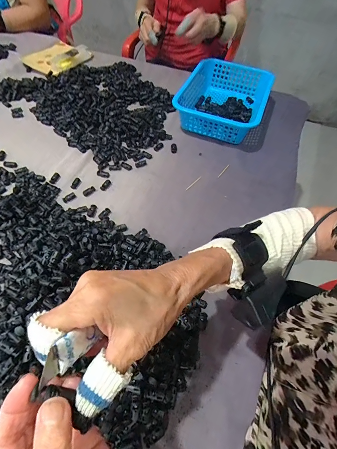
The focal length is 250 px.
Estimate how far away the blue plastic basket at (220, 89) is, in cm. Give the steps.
Edge pixels: (174, 95), (261, 120)
Physical size: about 25.5 cm
Apparent size = sqrt((261 - 174)^2 + (120 - 95)^2) = 91 px
Depth = focal length * physical size / apparent size = 250 * 25.5 / 91 = 70.1 cm
